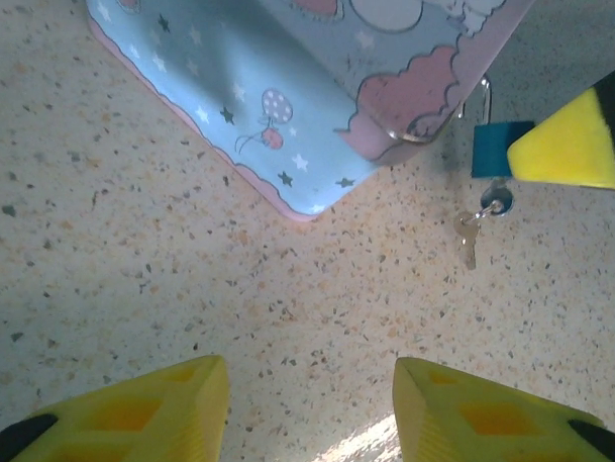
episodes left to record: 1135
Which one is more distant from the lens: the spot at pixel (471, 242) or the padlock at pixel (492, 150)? the spot at pixel (471, 242)
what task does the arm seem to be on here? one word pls Grasping
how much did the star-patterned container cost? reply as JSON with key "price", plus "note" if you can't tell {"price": null, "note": "can't tell the price from a photo"}
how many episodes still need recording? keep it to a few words 1135 episodes left
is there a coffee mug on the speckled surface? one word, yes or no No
